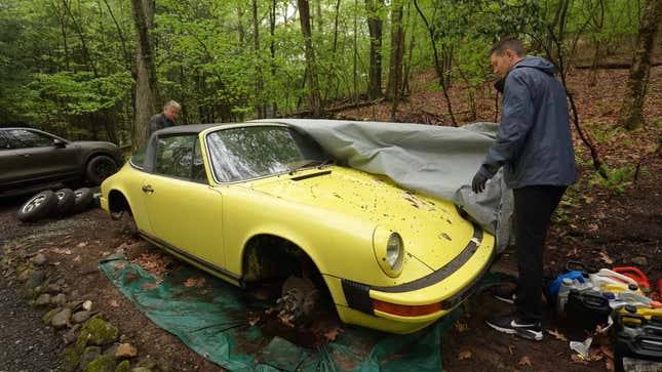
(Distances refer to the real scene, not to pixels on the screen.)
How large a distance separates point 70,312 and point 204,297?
1.16 meters

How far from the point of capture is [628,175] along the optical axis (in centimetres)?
439

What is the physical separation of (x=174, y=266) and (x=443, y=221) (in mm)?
2770

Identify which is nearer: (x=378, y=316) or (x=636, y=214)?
(x=378, y=316)

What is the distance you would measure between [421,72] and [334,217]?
1505cm

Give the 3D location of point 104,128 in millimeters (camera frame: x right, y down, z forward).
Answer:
(-10976, -2781, 15766)

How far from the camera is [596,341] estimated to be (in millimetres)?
2172

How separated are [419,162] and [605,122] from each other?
7084mm

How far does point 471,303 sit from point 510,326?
0.37 meters

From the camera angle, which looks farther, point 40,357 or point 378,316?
point 40,357

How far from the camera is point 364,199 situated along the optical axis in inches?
99.3

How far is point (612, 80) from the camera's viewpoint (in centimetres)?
1173

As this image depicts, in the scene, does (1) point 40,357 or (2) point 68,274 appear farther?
(2) point 68,274

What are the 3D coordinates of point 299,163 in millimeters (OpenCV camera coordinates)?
(-305, -216, 3123)

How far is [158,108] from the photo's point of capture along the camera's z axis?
22.2 ft

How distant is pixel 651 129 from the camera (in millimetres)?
6250

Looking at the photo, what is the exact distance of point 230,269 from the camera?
8.34 feet

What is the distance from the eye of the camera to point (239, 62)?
816cm

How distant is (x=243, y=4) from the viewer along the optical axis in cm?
959

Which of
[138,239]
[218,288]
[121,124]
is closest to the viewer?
[218,288]

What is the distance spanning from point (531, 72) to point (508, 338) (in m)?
1.82

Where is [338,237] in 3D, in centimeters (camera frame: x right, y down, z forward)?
(4, 30, 190)

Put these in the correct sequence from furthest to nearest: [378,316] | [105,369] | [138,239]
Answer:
[138,239] > [105,369] > [378,316]
